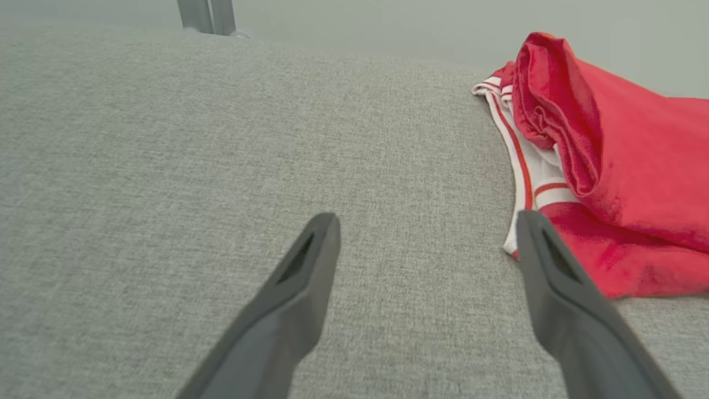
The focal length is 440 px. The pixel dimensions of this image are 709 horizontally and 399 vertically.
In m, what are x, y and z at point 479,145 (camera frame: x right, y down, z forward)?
(0.069, -0.030, 0.236)

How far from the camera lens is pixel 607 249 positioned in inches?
6.47

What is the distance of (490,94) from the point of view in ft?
0.900

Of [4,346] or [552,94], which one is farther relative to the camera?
[552,94]

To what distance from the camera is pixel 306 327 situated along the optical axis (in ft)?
0.275

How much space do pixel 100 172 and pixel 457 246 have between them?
155 millimetres

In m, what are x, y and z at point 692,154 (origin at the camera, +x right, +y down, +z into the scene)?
(0.163, -0.021, 0.192)

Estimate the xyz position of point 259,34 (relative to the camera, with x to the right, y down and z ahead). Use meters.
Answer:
(-0.137, -0.243, 0.660)

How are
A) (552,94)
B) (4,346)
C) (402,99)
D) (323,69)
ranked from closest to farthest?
(4,346) → (552,94) → (402,99) → (323,69)

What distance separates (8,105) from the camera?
0.779ft

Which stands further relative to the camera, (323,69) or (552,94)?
(323,69)

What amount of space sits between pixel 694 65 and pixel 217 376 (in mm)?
788

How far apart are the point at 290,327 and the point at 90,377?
0.092 meters

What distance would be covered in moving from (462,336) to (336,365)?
43 mm

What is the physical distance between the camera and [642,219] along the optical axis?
0.518 feet

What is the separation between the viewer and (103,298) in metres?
0.156

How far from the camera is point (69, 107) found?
0.784 ft

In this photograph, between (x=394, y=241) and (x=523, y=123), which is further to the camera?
(x=523, y=123)

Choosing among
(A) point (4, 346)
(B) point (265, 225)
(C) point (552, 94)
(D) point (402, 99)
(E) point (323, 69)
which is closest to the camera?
(A) point (4, 346)

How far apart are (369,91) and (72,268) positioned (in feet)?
0.597

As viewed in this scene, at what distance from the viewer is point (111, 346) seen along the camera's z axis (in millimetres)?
144

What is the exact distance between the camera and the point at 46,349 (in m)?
0.143

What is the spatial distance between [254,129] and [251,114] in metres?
0.015
